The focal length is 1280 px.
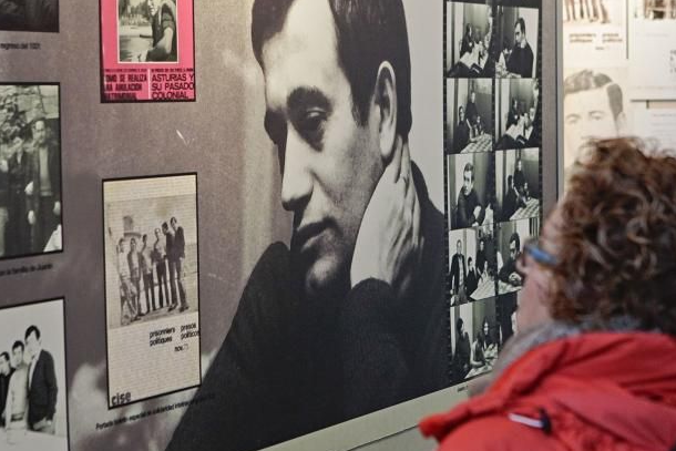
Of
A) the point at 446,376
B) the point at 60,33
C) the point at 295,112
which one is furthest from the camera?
the point at 446,376

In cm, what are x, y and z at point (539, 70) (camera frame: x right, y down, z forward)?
(65, -50, 409)

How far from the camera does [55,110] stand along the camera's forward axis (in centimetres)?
254

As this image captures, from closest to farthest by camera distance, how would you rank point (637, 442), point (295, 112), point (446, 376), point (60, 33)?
point (637, 442)
point (60, 33)
point (295, 112)
point (446, 376)

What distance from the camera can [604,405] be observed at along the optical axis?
67.7 inches

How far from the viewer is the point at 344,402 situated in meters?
3.37

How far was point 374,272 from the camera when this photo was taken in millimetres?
3451

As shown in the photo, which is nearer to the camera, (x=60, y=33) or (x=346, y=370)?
(x=60, y=33)

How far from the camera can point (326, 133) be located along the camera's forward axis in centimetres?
325

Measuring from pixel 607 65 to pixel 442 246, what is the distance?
1466 millimetres

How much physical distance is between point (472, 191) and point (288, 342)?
930 mm

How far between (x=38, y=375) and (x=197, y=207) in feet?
1.86

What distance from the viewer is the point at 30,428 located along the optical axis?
253 cm

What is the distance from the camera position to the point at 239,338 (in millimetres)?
3026

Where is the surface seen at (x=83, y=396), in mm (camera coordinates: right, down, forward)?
(-520, 348, 2638)

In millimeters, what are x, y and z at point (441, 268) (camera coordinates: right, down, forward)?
(302, 126, 3728)

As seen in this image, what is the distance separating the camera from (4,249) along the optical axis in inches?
96.9

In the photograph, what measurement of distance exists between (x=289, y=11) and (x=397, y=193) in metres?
0.65

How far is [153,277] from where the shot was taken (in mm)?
2786

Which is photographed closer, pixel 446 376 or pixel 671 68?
pixel 446 376

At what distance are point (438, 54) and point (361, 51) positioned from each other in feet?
1.19

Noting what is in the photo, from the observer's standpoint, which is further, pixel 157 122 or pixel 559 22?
pixel 559 22

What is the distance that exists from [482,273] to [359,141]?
2.48ft
